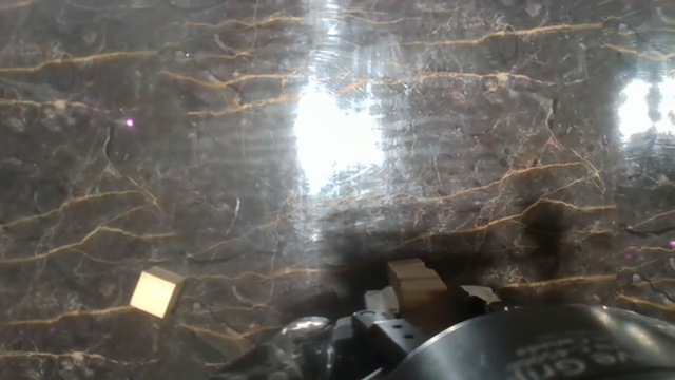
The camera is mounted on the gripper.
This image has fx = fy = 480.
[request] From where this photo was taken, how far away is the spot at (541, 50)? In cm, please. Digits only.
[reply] 27.9
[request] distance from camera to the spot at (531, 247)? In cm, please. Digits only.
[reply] 28.1
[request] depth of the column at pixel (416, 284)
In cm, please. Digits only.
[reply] 20.7
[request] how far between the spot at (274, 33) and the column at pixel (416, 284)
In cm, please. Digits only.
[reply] 16.6
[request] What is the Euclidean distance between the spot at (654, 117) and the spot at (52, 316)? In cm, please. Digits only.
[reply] 37.0
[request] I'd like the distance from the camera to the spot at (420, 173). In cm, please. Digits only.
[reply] 28.0
